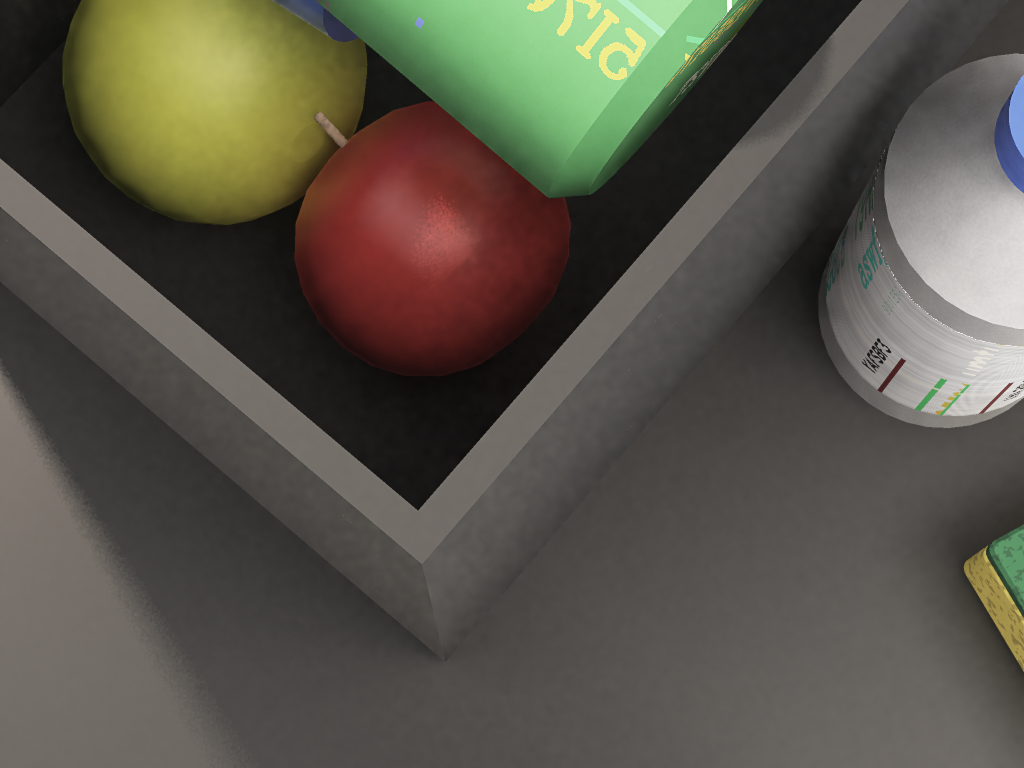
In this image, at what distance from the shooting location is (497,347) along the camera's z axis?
523 millimetres

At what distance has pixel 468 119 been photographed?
43.3cm

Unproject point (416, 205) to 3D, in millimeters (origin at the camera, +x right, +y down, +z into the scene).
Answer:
(-22, -42, 500)

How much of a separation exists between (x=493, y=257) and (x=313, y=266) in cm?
4.5

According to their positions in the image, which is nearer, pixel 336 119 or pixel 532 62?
pixel 532 62

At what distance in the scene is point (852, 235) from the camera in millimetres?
521

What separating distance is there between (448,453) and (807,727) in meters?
0.12

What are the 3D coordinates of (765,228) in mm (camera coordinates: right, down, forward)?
(57, -35, 481)

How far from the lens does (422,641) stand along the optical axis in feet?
1.81

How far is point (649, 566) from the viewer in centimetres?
56.1

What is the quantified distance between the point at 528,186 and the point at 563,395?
125mm

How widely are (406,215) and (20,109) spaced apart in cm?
14.5

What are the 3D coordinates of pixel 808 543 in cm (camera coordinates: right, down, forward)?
(7.8, 4.2, 56.2)

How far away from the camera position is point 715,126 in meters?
0.59

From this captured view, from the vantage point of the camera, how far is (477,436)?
56.5 centimetres

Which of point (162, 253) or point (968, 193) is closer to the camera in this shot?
point (968, 193)

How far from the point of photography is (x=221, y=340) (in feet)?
1.87

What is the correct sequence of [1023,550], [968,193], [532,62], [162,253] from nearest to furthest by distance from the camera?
1. [532,62]
2. [968,193]
3. [1023,550]
4. [162,253]

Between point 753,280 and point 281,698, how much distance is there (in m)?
0.16

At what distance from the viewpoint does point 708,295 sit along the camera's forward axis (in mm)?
478

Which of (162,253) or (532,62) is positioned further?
(162,253)

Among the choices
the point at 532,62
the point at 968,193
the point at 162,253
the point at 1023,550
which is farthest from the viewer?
the point at 162,253

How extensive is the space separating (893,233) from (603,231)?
4.72 inches
